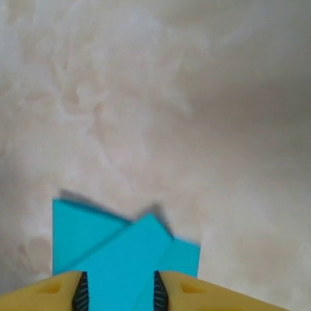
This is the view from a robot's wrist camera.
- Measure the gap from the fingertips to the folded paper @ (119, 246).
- 0.080 metres.
